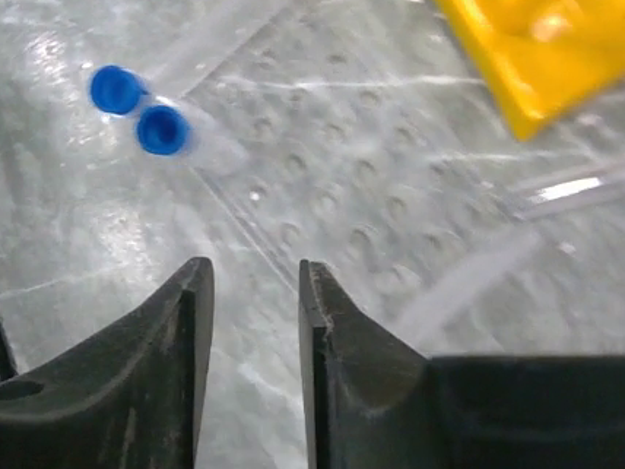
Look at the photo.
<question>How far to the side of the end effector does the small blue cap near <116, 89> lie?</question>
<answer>left 0.038 m</answer>
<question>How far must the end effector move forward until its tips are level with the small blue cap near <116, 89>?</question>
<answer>about 0.049 m</answer>
